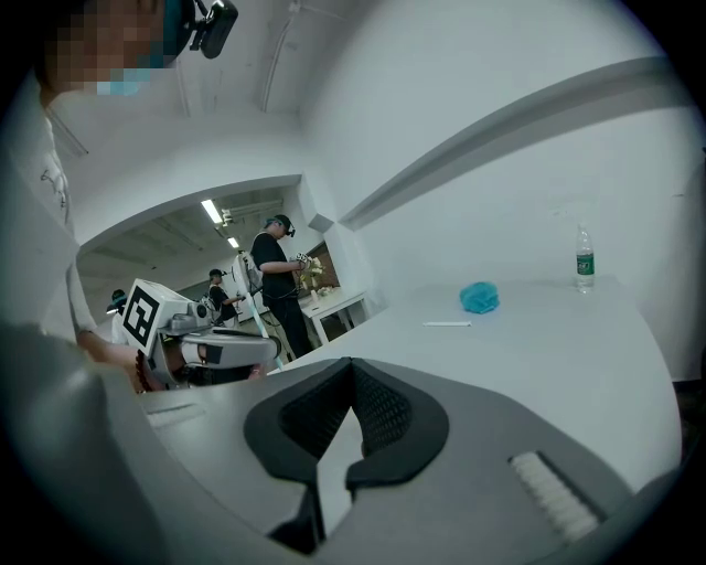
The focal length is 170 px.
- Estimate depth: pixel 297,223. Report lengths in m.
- ~2.98 metres
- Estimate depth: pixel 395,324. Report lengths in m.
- ~0.67 metres
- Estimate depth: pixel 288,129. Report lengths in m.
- ~1.50 metres
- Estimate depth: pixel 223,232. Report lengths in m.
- ~3.51 metres
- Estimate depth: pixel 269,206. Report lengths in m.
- ~3.35 metres
